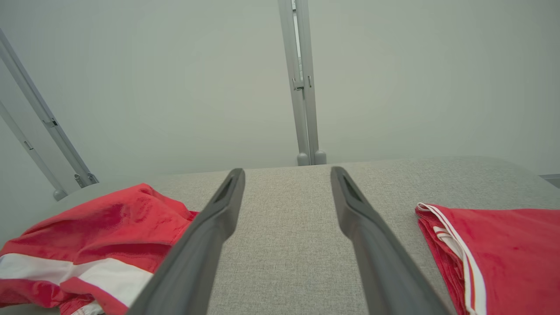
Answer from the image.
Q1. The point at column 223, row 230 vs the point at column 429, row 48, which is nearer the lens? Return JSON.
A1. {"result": "point at column 223, row 230"}

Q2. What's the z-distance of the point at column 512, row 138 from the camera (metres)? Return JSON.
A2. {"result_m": 0.680}

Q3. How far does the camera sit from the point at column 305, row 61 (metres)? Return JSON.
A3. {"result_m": 0.652}

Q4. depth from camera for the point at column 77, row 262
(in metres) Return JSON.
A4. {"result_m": 0.261}

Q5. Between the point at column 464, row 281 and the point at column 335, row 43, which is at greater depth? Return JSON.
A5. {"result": "point at column 335, row 43"}

